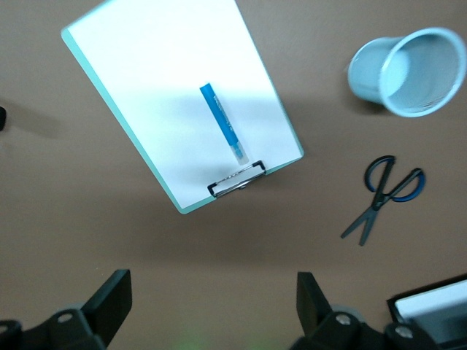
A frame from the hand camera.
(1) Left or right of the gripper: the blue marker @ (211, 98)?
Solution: From the hand's current position, the blue marker @ (211, 98) is to the left.
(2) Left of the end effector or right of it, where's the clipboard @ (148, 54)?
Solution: In the photo, the clipboard @ (148, 54) is found to the left of the gripper.
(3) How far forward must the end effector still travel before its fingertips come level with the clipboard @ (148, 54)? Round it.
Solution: The approach depth from the fingertips to the clipboard @ (148, 54) is about 0.24 meters.
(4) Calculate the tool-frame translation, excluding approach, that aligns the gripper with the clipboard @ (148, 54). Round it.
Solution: The sideways and vertical offset from the gripper's axis to the clipboard @ (148, 54) is 0.10 meters to the left and 0.20 meters up.
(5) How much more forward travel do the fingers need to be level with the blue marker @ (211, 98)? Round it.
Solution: The fingertips would come level with the blue marker @ (211, 98) after a forward move of 0.24 meters.
